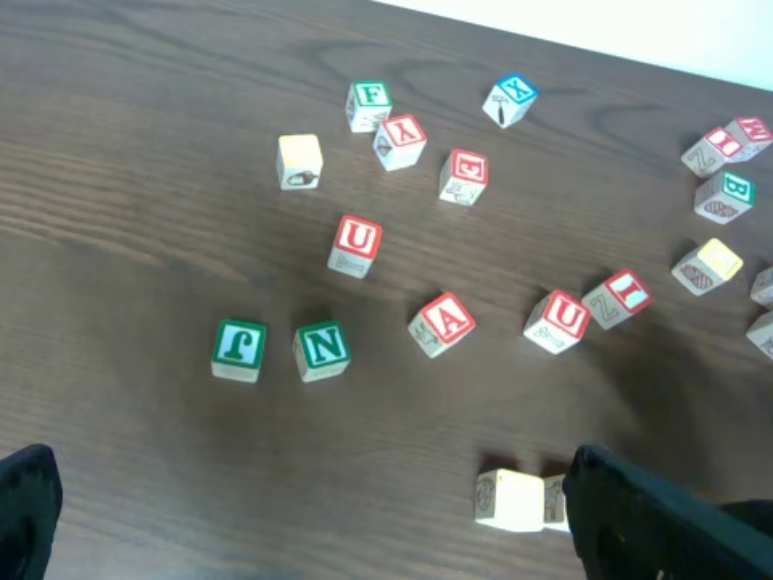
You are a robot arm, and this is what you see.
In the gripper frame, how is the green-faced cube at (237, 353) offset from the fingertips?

44 mm to the left, 106 mm down, 205 mm forward.

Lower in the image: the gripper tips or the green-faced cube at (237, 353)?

The gripper tips.

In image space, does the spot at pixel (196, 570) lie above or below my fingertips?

Below.

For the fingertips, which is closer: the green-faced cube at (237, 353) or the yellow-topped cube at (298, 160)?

The green-faced cube.

